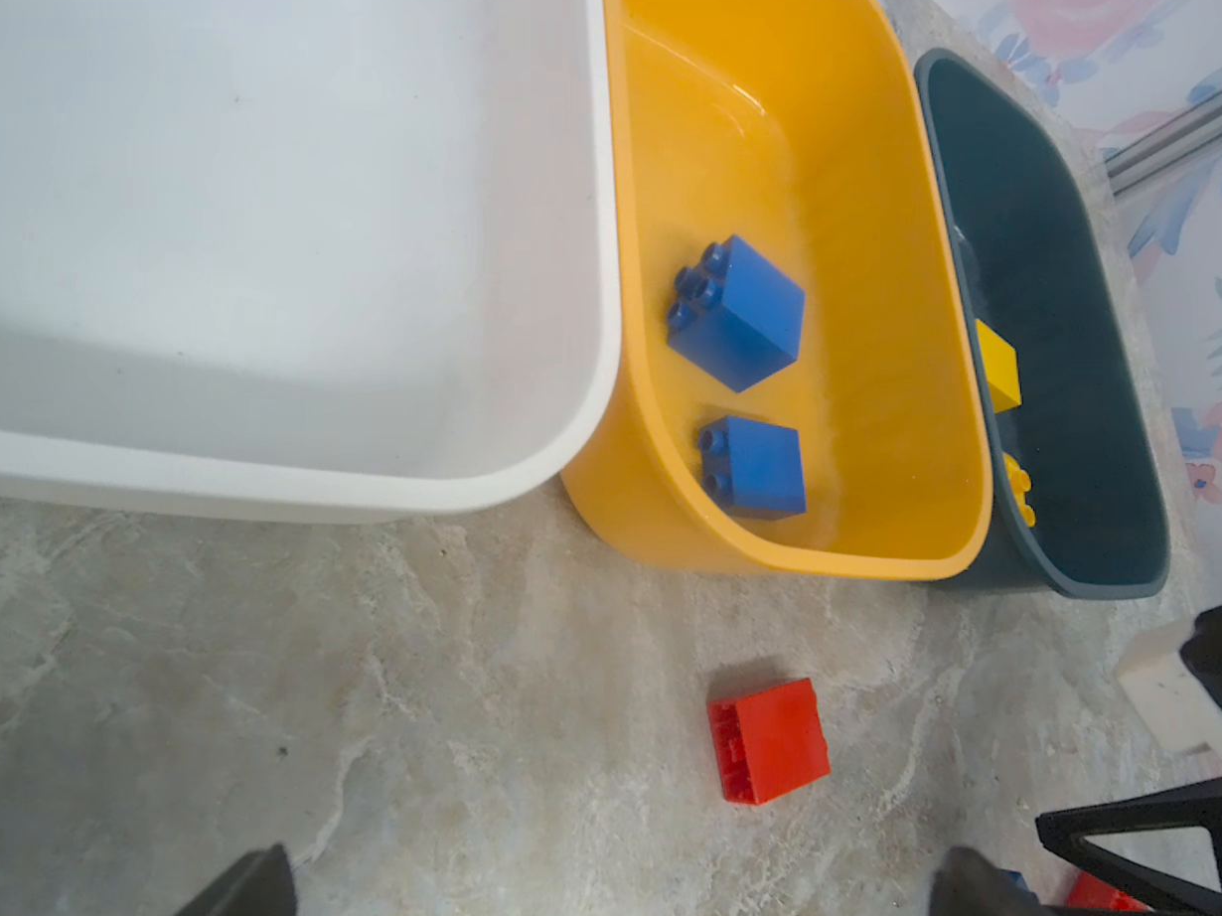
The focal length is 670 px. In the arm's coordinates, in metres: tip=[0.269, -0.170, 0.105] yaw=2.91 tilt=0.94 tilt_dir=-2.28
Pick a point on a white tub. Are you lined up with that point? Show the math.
White tub: at (145, 186)
Where the gripper would land if lowered vertically: (402, 827)
Offset right in the picture ≈ -0.082 m
Offset up in the picture ≈ 0.143 m
Picture right, in the arm's axes = (cos(yaw), sin(yaw)) = (cos(2.91), sin(2.91)) = (-0.973, 0.230)
Picture up, in the arm's axes = (-sin(yaw), cos(yaw)) = (-0.230, -0.973)
Move = offset right × picture right + offset up × picture up = -0.082 × (-0.973, 0.230) + 0.143 × (-0.230, -0.973) = (0.047, -0.158) m
Goal = tip + move = (0.269, -0.170) + (0.047, -0.158) = (0.316, -0.328) m
Length of the move = √(0.047² + (-0.158)²) = 0.165 m
Lined up (within 0.02 m)? 0.165 ≥ 0.02, so no
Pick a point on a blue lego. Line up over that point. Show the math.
Blue lego: at (735, 319)
Where the gripper would land if lowered vertically: (402, 827)
Offset right in the picture ≈ 0.092 m
Offset up in the picture ≈ 0.152 m
Picture right, in the arm's axes = (cos(yaw), sin(yaw)) = (cos(2.91), sin(2.91)) = (-0.973, 0.230)
Picture up, in the arm's axes = (-sin(yaw), cos(yaw)) = (-0.230, -0.973)
Move = offset right × picture right + offset up × picture up = 0.092 × (-0.973, 0.230) + 0.152 × (-0.230, -0.973) = (-0.124, -0.127) m
Goal = tip + move = (0.269, -0.170) + (-0.124, -0.127) = (0.145, -0.297) m
Length of the move = √((-0.124)² + (-0.127)²) = 0.177 m
Lined up before moving (within 0.02 m)? 0.177 ≥ 0.02, so no
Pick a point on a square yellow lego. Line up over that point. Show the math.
Square yellow lego: at (1013, 397)
Where the gripper would land if lowered vertically: (402, 827)
Offset right in the picture ≈ 0.285 m
Offset up in the picture ≈ 0.176 m
Picture right, in the arm's axes = (cos(yaw), sin(yaw)) = (cos(2.91), sin(2.91)) = (-0.973, 0.230)
Picture up, in the arm's axes = (-sin(yaw), cos(yaw)) = (-0.230, -0.973)
Move = offset right × picture right + offset up × picture up = 0.285 × (-0.973, 0.230) + 0.176 × (-0.230, -0.973) = (-0.318, -0.106) m
Goal = tip + move = (0.269, -0.170) + (-0.318, -0.106) = (-0.049, -0.276) m
Length of the move = √((-0.318)² + (-0.106)²) = 0.335 m
Lined up before moving (within 0.02 m)? 0.335 ≥ 0.02, so no
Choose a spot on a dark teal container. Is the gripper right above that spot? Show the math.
Dark teal container: at (1093, 550)
Where the gripper would land if lowered vertically: (402, 827)
Offset right in the picture ≈ 0.338 m
Offset up in the picture ≈ 0.108 m
Picture right, in the arm's axes = (cos(yaw), sin(yaw)) = (cos(2.91), sin(2.91)) = (-0.973, 0.230)
Picture up, in the arm's axes = (-sin(yaw), cos(yaw)) = (-0.230, -0.973)
Move = offset right × picture right + offset up × picture up = 0.338 × (-0.973, 0.230) + 0.108 × (-0.230, -0.973) = (-0.354, -0.027) m
Goal = tip + move = (0.269, -0.170) + (-0.354, -0.027) = (-0.085, -0.197) m
Length of the move = √((-0.354)² + (-0.027)²) = 0.355 m
Lined up (within 0.02 m)? 0.355 ≥ 0.02, so no
